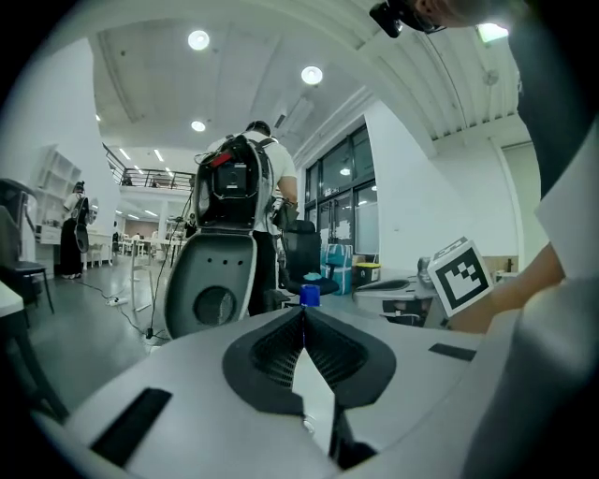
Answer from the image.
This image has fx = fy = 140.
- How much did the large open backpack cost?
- Can't tell from the photo.
- What is the direct line distance between the person @ x=285, y=163 and the spot at x=350, y=152?
- 4.04 m
- What's the camera's distance to the person @ x=285, y=163?
- 0.74 m
- Pick the farther one: the point @ x=310, y=295 or the spot at x=361, y=215.
- the spot at x=361, y=215
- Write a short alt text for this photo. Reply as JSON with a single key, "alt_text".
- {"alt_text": "Fisheye view from a gripper in a bright white indoor space, with people, desks and large windows in the background."}
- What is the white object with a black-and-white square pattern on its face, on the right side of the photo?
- A cube with a fiducial marker
- How far does the camera sit from the spot at x=356, y=159?
- 3.69 m
